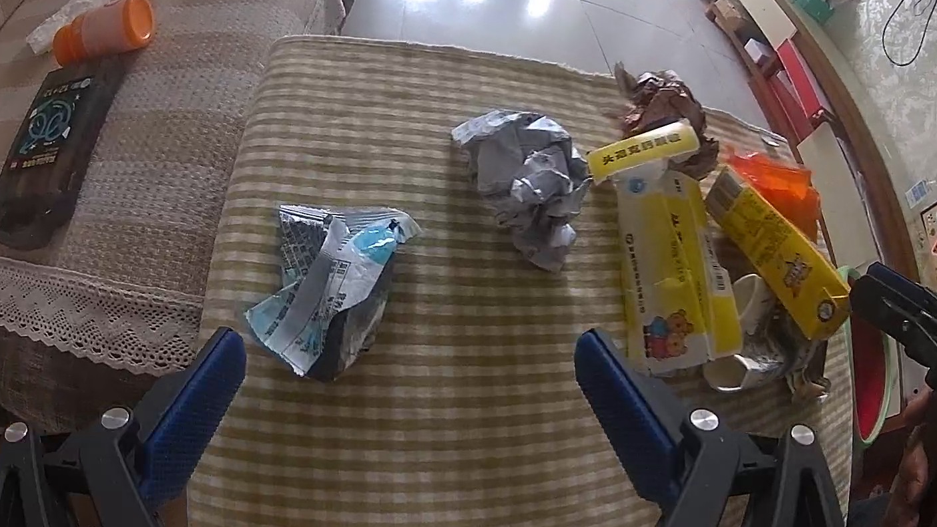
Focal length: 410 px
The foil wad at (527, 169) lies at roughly 184 millimetres from the camera.
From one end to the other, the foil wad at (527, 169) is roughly 81 millimetres.
